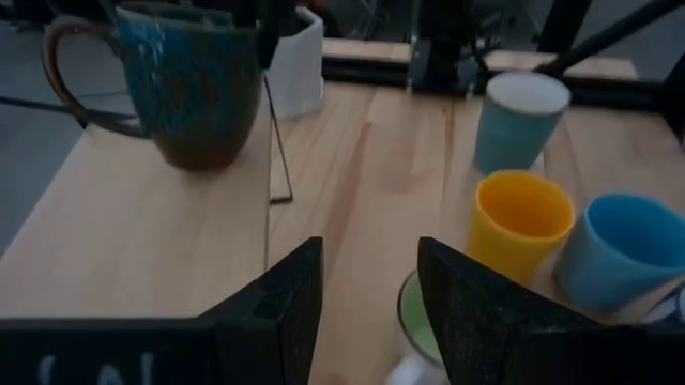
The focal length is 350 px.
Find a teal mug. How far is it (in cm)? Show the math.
Pixel: (527, 102)
Edges: (481, 118), (552, 132)
Size in pixels = √((552 - 481)² + (132 - 118)²) = 72 px
Real size ≈ 8.4 cm
Distance from the camera = focal length · real size / size in pixels = 350 · 8.4 / 72 = 40.8 cm
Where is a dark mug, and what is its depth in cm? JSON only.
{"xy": [196, 58], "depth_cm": 21.4}
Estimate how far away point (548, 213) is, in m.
0.343
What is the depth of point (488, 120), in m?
0.439
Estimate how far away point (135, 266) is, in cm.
23.5
